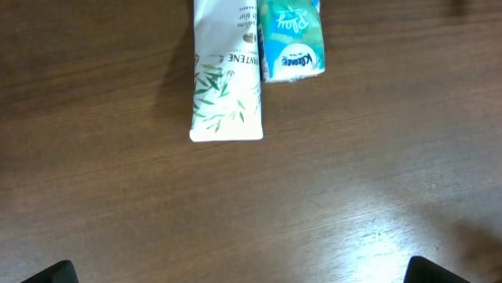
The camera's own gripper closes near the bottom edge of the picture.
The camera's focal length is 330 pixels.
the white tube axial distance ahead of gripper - 8 inches
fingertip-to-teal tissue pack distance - 9 inches
